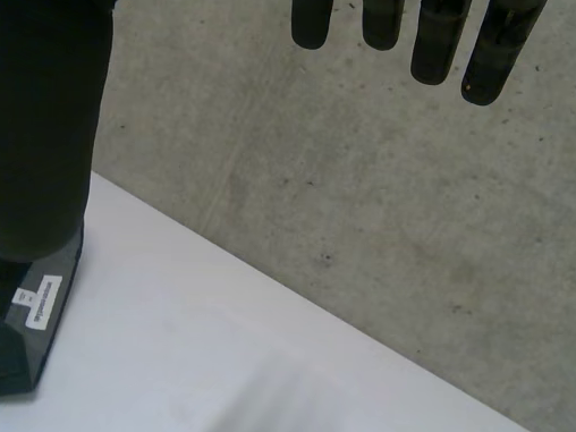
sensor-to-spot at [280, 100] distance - 0.68 m
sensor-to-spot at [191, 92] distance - 0.73 m
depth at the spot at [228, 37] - 0.69 m
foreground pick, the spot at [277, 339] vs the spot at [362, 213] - The spot at [277, 339]
